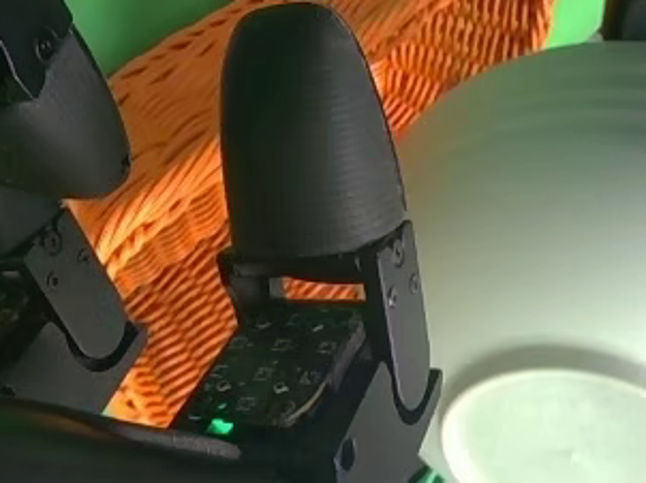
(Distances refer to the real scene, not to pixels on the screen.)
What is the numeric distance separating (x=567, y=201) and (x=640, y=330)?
4.6 centimetres

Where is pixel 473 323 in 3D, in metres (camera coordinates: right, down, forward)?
(0.050, 0.027, 0.274)

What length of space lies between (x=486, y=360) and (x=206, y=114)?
140 mm

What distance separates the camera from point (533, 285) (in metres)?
0.265

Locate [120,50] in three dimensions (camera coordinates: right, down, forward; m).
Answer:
(-0.087, -0.082, 0.359)

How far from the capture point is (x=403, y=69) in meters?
0.517

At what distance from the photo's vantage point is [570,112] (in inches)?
11.09

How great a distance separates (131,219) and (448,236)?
107 mm

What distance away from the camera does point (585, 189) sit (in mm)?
265

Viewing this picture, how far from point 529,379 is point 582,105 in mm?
93

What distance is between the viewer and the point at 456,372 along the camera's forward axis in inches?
11.01

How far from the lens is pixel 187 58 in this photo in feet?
1.194

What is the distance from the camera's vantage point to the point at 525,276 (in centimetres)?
26.6

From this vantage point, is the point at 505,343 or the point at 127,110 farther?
the point at 127,110

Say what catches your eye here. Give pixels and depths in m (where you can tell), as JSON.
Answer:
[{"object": "basket", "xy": [437, 13]}, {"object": "bowl", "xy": [640, 317], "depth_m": 0.254}]

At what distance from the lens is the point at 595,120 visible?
276mm
